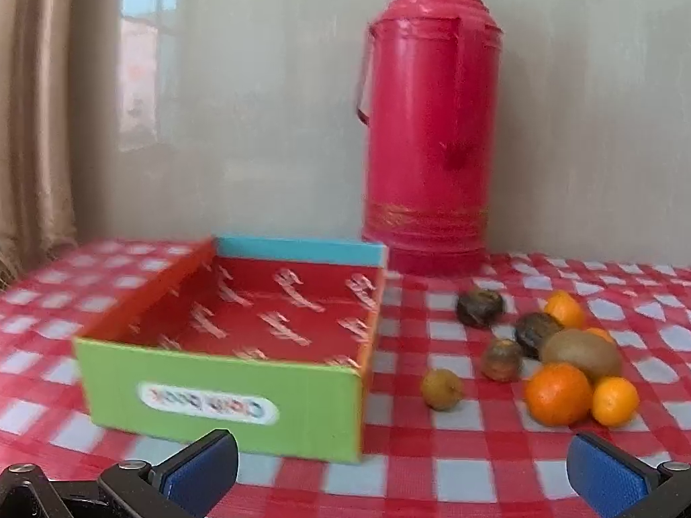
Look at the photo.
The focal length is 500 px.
If this photo were printed on thin paper and held up to a light, would the small brown fruit @ x=439, y=388 look to the right or left of the kiwi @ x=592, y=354 when seen from the back?
Answer: right
On a mirror-reversed display of this view, which side of the small brown fruit @ x=439, y=388 would the kiwi show up on, left or right?
Answer: left
